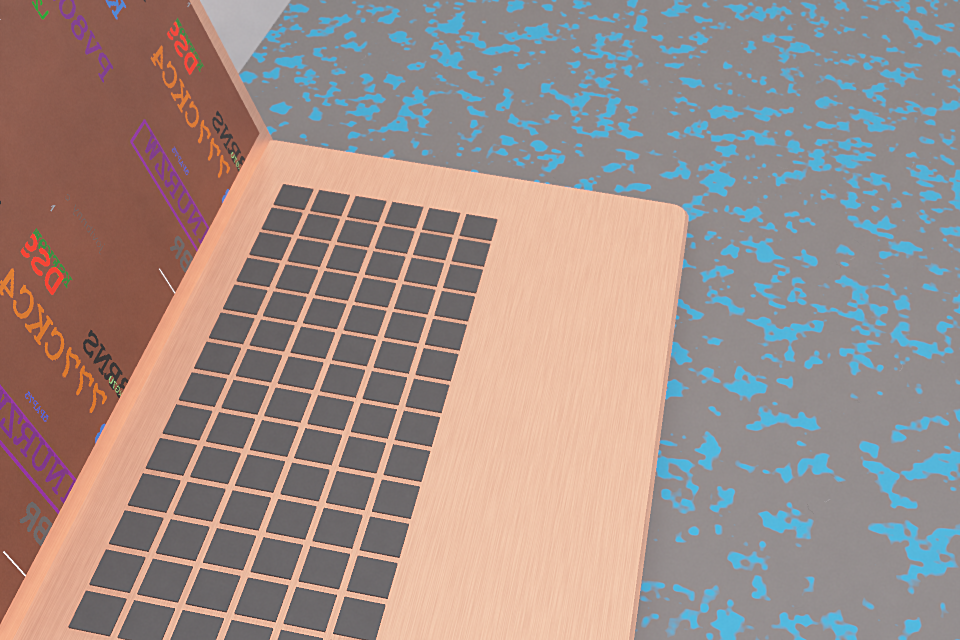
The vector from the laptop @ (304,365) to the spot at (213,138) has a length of 13 centimeters.
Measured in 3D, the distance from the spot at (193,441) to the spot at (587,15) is 40 centimeters.
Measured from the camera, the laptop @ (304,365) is 57 centimeters away.
